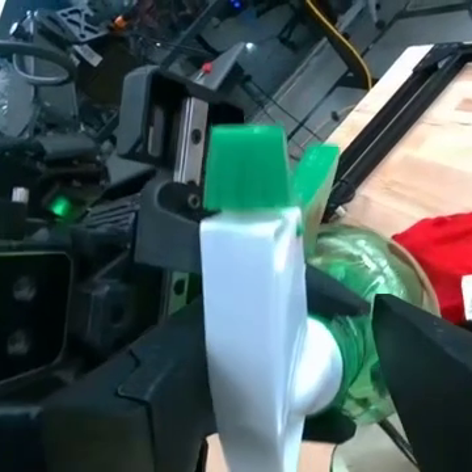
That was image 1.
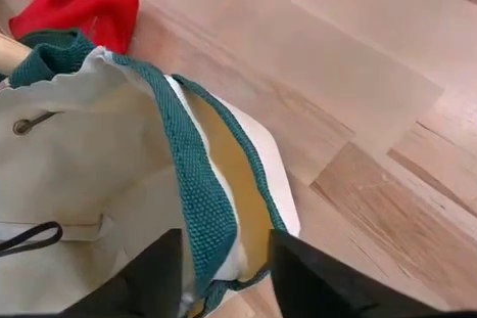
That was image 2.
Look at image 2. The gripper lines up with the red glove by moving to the left.
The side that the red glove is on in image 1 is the right.
